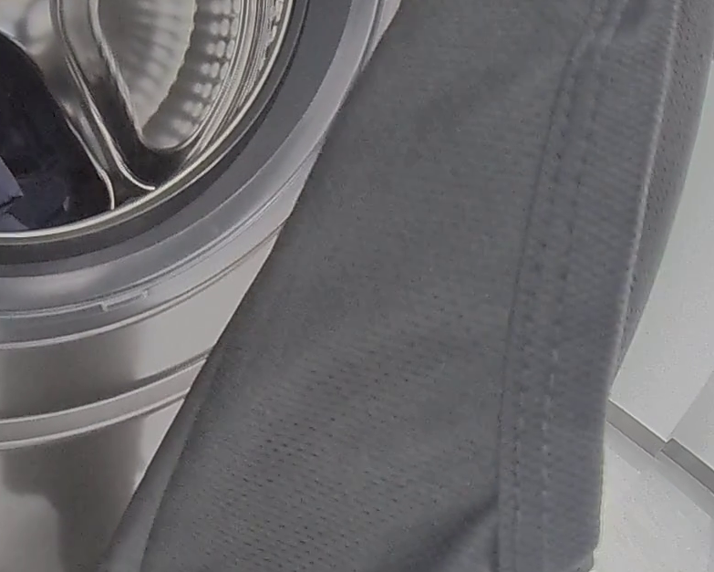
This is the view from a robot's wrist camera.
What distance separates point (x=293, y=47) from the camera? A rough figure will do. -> 24 centimeters
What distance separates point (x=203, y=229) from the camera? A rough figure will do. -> 22 centimeters
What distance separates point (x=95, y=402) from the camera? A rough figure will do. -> 22 centimeters
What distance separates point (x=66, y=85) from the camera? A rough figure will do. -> 37 centimeters
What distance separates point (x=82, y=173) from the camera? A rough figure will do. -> 42 centimeters
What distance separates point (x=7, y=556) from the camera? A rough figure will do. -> 21 centimeters
